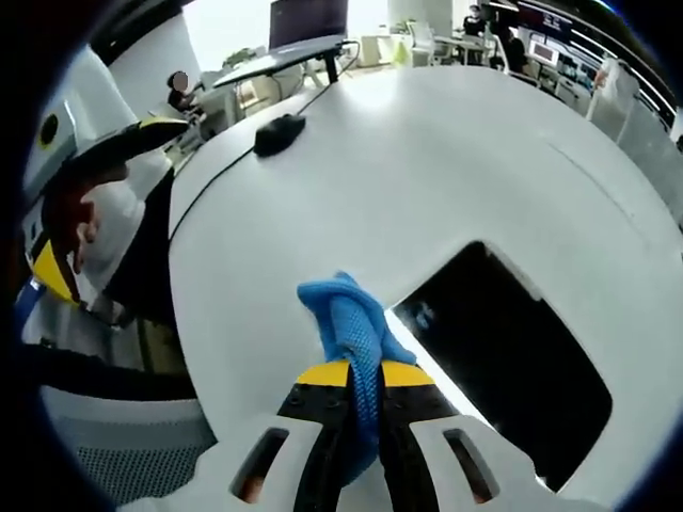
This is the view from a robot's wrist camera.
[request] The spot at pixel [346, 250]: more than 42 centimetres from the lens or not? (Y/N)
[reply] N
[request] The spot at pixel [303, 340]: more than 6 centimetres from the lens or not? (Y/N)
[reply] Y
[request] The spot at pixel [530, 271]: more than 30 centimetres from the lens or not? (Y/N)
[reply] N
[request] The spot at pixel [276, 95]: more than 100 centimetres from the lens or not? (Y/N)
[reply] Y
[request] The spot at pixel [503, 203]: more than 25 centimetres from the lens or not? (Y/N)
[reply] N
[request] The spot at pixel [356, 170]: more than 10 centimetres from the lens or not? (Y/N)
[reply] Y
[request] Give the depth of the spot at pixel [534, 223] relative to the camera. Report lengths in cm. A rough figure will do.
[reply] 17
